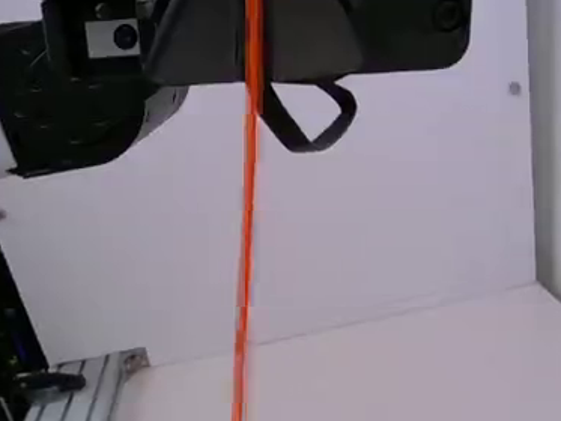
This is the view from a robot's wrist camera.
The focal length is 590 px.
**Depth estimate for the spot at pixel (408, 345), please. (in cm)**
About 84.2 centimeters from the camera.

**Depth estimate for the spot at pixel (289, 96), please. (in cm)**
About 80.0 centimeters from the camera.

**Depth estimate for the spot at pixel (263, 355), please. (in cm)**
About 88.1 centimeters from the camera.

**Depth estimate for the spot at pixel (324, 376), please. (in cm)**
About 80.7 centimeters from the camera.

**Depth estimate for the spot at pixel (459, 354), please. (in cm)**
About 80.3 centimeters from the camera.

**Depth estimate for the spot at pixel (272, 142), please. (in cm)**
About 81.7 centimeters from the camera.

